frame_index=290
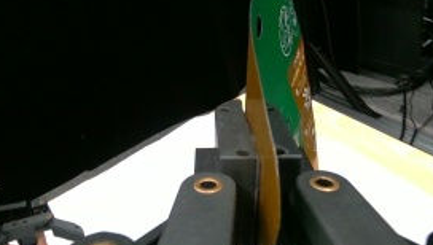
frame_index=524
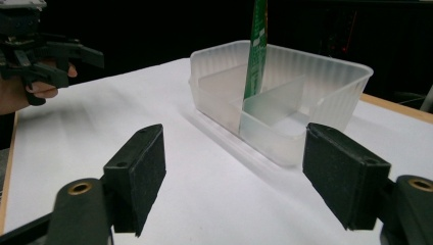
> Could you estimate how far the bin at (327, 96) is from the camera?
0.21m
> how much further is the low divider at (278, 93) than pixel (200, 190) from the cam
0.06m
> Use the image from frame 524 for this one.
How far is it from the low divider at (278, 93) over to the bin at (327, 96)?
0.10m
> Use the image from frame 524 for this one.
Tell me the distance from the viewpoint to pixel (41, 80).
0.29m
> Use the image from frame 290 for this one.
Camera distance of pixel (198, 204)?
0.06m
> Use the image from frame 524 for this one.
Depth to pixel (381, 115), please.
0.35m
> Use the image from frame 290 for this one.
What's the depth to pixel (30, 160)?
1.22m
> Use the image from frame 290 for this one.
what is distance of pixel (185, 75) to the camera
1.44m
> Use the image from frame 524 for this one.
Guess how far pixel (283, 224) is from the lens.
0.21m
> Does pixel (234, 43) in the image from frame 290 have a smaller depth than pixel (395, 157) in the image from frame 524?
No
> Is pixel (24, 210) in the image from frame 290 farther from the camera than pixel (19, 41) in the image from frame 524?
Yes
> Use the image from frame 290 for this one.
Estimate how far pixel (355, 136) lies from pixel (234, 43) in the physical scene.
1.06m
